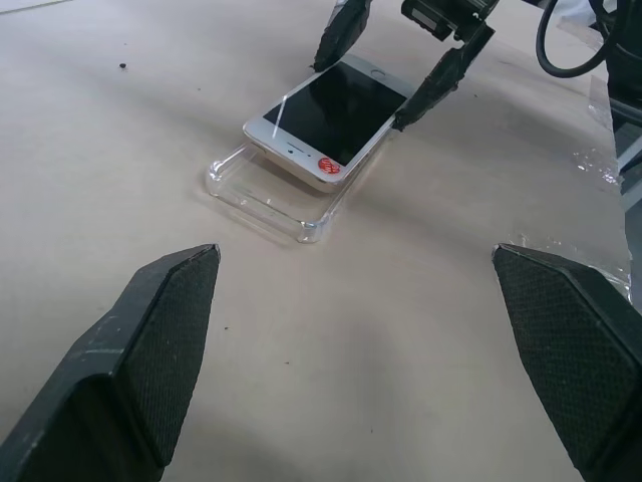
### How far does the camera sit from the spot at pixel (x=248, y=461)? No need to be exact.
0.11 m

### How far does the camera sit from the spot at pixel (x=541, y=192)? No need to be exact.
0.25 m

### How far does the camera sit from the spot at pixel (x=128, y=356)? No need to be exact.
0.06 m

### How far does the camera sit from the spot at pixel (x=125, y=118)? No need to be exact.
0.20 m

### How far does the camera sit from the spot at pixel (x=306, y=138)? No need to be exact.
0.21 m

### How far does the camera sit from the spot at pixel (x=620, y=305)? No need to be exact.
0.07 m

